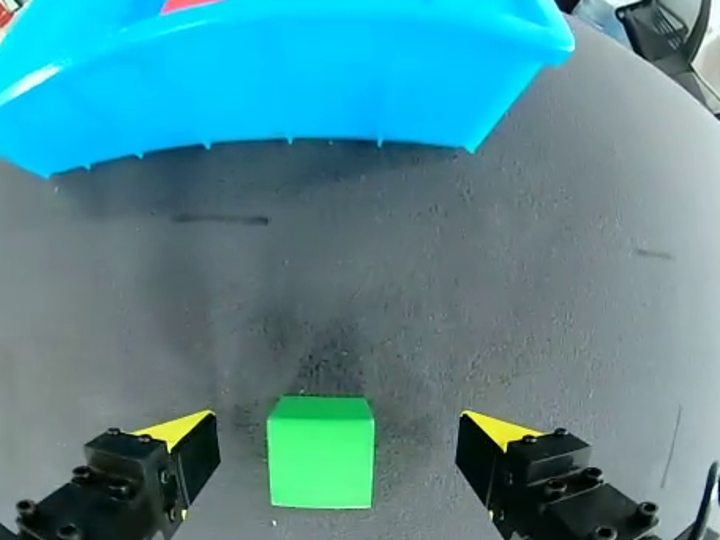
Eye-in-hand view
In this picture, how far from the camera is the surface at (x=185, y=157)? [m] A rough figure will do.
Answer:
0.12
Q: distance between the surface at (x=109, y=221) and the surface at (x=512, y=234)? [m] A rough figure will do.
Answer:
0.17
How far from the camera would you say the surface at (x=389, y=460) is? [m] A rough figure will do.
Answer:
0.10
From where this photo was taken, how far away is the surface at (x=578, y=226)? [m] A rough figure will do.
Answer:
0.12
camera to the surface at (x=341, y=51) longer than camera to the surface at (x=109, y=221)? True or false?
Answer:
False.
Camera distance of the surface at (x=512, y=234)? [m] A rough figure will do.
Answer:
0.12
So how far away from us is the surface at (x=430, y=303) in this picture? [m] A rough figure will do.
Answer:
0.11
